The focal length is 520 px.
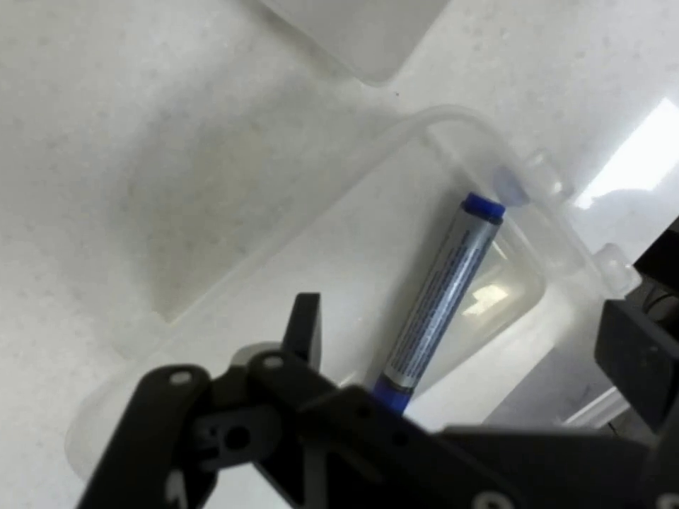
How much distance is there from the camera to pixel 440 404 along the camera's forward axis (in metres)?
0.26

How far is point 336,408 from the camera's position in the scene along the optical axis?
0.302 feet

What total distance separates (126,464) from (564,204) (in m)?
0.20

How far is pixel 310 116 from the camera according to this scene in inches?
8.53

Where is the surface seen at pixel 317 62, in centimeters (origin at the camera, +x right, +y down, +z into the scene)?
(-0.9, -7.8, 21.1)

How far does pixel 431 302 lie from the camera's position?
0.23 metres

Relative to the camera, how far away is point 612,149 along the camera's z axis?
0.22m

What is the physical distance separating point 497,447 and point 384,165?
0.15 metres

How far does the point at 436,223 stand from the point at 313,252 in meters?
0.06

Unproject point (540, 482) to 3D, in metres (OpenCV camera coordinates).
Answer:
(0.033, 0.037, 0.082)

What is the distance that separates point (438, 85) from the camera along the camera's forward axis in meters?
0.21

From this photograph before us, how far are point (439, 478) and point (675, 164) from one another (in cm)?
21.3

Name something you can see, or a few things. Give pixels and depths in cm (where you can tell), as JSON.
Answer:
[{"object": "blue marker", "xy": [440, 293], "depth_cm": 22.4}, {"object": "clear lunch box", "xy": [452, 116]}, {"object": "white countertop", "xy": [17, 177], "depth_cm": 22.5}]

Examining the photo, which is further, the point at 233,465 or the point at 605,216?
the point at 605,216

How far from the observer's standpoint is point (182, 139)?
0.721ft

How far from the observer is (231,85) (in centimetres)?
21.4

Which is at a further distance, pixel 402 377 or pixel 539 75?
pixel 402 377

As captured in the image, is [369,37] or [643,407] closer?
[643,407]
